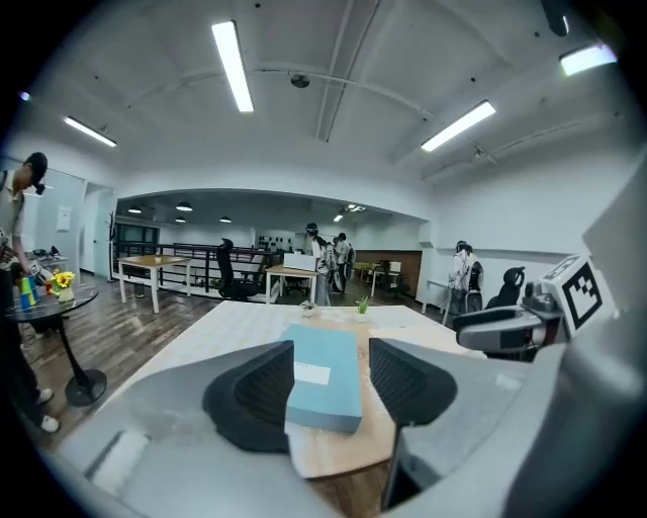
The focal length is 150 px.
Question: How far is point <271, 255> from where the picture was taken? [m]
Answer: 2.762 metres

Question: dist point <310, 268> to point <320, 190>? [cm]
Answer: 145.5 centimetres

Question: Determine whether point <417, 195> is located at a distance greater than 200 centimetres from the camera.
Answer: yes

